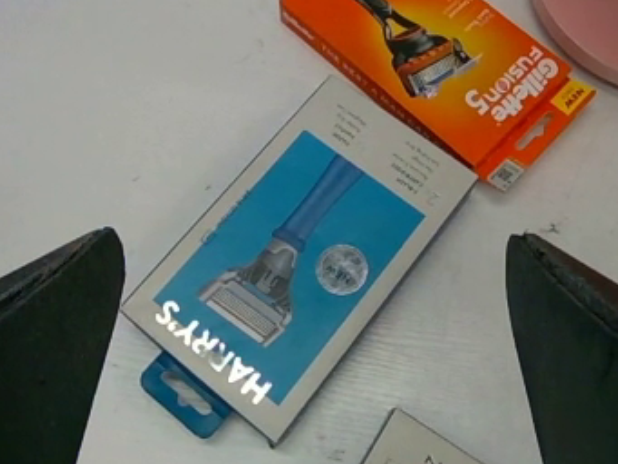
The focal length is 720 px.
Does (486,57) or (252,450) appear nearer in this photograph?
(252,450)

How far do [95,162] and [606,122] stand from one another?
1.100 feet

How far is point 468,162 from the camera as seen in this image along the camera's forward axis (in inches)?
16.90

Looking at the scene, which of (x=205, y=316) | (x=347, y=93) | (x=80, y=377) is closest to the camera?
(x=80, y=377)

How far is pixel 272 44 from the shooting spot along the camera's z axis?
19.03 inches

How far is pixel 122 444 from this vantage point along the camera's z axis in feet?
1.342

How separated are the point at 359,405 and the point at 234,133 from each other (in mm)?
186

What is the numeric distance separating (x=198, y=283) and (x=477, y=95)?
20.7 centimetres

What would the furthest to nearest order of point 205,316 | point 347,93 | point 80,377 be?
1. point 347,93
2. point 205,316
3. point 80,377

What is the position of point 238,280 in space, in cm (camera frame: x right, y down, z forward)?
(-3.9, 2.6, 40.0)

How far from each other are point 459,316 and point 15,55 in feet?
1.124

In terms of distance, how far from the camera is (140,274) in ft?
1.437

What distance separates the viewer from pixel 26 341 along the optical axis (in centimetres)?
10.9

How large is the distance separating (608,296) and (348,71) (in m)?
0.378

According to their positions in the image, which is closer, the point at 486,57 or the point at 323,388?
the point at 323,388

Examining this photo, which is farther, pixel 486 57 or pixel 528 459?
pixel 486 57

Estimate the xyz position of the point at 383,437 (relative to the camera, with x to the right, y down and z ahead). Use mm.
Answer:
(40, 109, 389)

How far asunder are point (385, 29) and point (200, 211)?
16.7 cm

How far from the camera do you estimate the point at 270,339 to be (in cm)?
39.0

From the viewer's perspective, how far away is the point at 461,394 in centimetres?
41.1

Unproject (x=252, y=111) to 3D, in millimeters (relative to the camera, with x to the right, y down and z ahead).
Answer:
(-37, -80, 469)

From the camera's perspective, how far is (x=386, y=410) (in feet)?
1.344

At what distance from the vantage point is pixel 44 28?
49.2cm
